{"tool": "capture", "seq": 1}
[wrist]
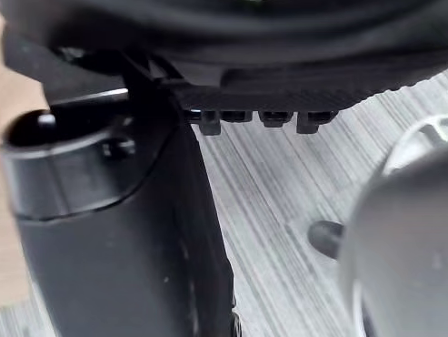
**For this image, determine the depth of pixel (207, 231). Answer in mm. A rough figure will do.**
About 61 mm.

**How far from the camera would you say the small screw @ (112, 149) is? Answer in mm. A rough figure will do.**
About 41 mm.

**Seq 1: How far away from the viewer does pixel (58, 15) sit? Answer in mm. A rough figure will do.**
About 38 mm.

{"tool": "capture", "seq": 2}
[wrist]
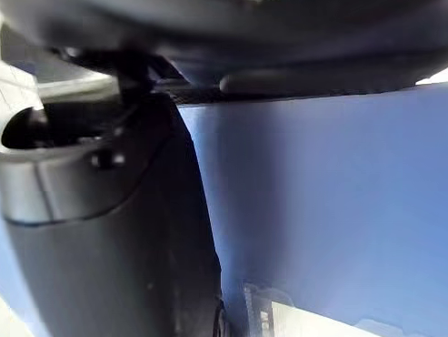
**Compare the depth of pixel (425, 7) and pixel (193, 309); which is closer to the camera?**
Pixel (425, 7).

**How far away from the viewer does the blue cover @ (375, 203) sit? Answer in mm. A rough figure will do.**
About 67 mm.

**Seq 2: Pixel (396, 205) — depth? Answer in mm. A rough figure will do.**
About 65 mm.

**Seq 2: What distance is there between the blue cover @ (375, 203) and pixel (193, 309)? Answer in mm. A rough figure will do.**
About 51 mm.

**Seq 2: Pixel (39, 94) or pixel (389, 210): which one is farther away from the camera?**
Pixel (389, 210).

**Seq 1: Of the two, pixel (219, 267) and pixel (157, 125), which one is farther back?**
Pixel (219, 267).

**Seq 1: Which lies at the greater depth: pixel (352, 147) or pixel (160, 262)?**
Pixel (352, 147).

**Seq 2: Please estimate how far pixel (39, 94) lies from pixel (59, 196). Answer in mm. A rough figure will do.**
About 16 mm.

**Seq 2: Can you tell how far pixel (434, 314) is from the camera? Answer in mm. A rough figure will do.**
About 81 mm.

